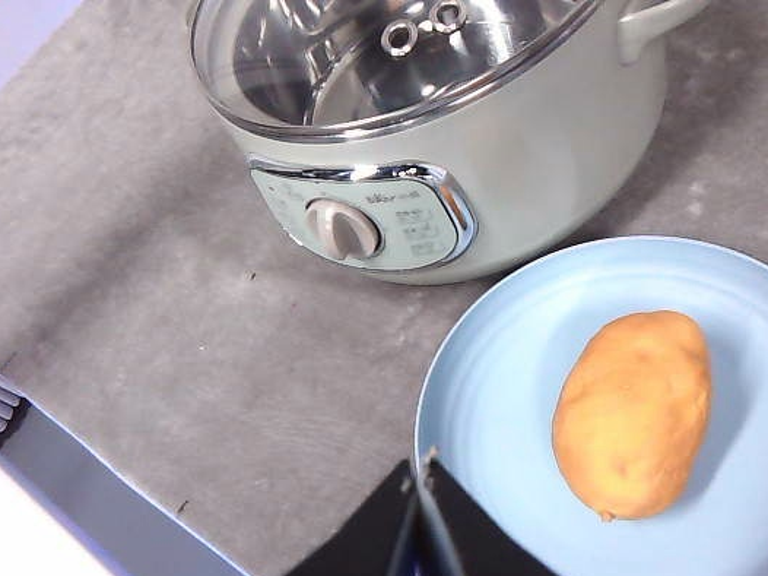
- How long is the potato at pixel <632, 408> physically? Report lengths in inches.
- 3.6 inches
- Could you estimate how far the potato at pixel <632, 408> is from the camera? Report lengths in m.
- 0.265 meters
